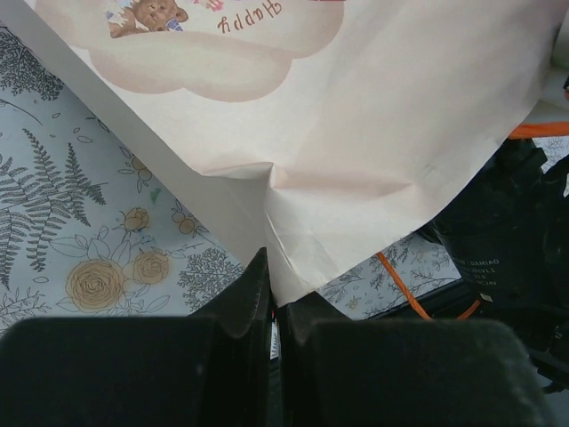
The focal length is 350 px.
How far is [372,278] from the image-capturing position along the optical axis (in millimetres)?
358

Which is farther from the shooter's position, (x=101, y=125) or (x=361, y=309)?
(x=361, y=309)

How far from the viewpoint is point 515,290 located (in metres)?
0.175

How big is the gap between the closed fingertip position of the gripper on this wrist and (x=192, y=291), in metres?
0.161

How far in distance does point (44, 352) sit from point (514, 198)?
0.183 meters

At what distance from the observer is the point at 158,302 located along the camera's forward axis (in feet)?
0.914

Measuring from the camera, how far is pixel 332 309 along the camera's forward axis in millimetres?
84

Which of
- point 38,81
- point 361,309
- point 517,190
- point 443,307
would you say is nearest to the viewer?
point 517,190

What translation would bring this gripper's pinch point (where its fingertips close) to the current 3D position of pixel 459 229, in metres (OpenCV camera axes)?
(0.095, -0.011, 0.028)

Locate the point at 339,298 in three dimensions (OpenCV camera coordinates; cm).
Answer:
(6.1, 8.0, 34.4)

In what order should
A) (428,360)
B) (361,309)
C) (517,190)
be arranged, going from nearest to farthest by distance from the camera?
1. (428,360)
2. (517,190)
3. (361,309)

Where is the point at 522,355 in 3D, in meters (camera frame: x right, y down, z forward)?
(0.023, 0.013, 0.032)

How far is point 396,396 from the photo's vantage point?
1.15 inches

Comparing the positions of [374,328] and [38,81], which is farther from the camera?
[38,81]

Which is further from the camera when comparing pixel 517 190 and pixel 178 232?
pixel 178 232

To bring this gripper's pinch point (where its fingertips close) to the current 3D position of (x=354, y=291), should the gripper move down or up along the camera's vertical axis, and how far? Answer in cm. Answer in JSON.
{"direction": "down", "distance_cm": 5.7}

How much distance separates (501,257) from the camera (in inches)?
6.72

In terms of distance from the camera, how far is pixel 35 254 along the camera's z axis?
24.4 centimetres

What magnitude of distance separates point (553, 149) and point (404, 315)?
0.309 meters

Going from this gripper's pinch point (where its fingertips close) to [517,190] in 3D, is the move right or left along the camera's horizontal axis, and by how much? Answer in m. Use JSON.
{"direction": "right", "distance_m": 0.111}

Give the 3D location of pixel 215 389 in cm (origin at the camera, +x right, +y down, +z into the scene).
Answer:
(-0.6, 1.8, 3.5)

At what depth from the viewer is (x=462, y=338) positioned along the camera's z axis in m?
0.033

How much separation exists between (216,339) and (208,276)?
266mm

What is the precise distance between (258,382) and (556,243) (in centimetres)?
16.6

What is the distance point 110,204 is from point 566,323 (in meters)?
0.298

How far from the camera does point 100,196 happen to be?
25.7 centimetres

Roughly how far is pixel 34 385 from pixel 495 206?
0.181 m
